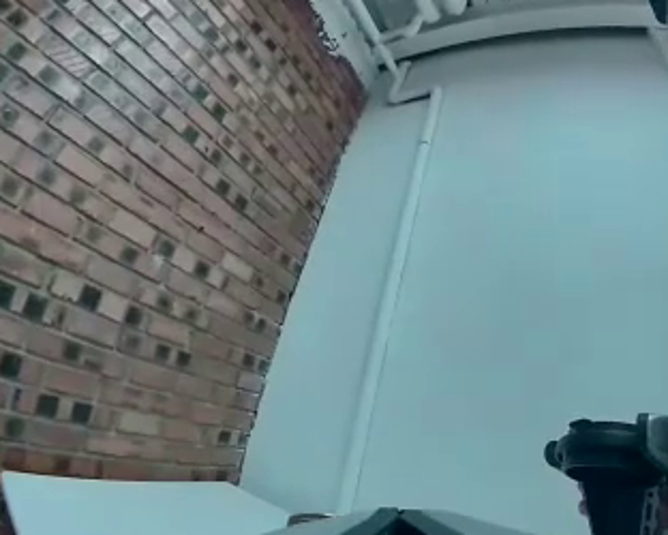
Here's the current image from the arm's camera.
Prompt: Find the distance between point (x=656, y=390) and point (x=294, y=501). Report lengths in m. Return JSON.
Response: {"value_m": 0.92}

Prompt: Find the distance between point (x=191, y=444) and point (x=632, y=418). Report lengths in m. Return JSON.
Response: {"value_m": 1.06}

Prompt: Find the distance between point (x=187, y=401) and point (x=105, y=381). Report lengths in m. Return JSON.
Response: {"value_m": 0.22}

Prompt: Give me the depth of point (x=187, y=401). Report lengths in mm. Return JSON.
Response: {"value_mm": 781}

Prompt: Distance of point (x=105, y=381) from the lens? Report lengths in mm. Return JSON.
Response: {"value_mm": 632}

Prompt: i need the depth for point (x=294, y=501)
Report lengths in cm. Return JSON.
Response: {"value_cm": 72}

